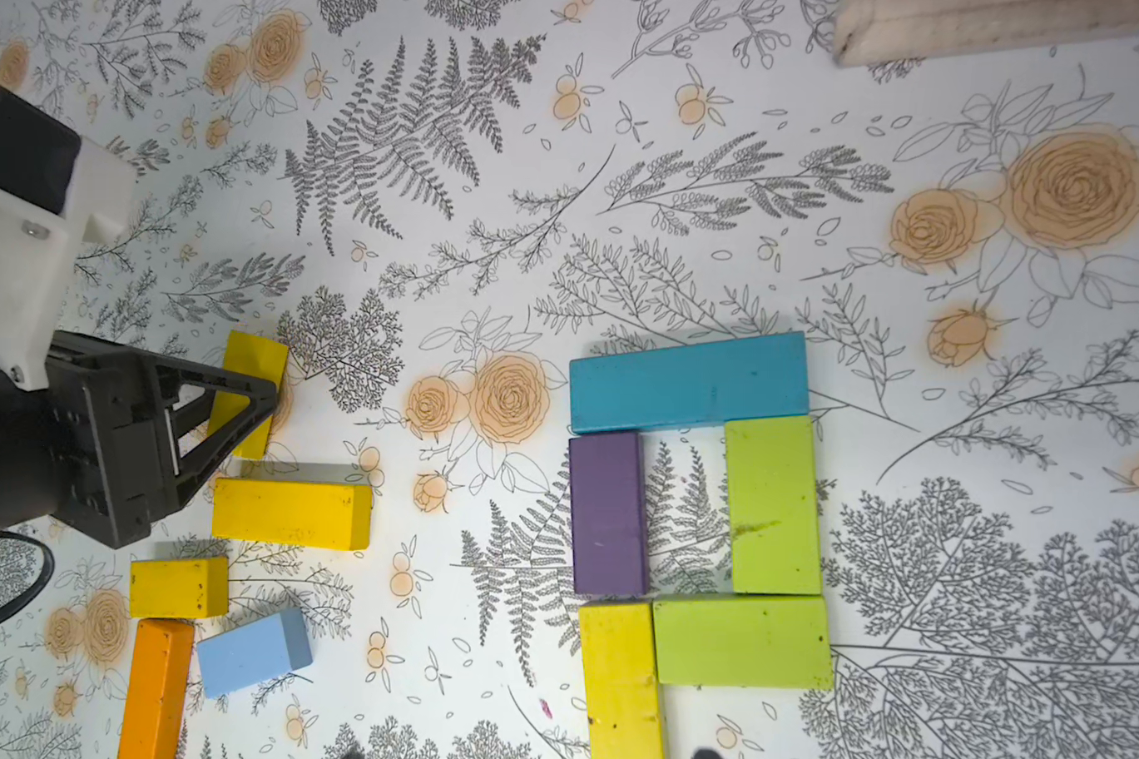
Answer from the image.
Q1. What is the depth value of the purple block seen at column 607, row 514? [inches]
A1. 9.0 inches

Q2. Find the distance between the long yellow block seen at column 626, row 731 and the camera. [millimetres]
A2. 219 millimetres

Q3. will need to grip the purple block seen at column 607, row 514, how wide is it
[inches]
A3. 1.2 inches

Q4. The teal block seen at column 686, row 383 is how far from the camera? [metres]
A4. 0.219 metres

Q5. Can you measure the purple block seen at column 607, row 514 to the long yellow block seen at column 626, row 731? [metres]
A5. 0.079 metres

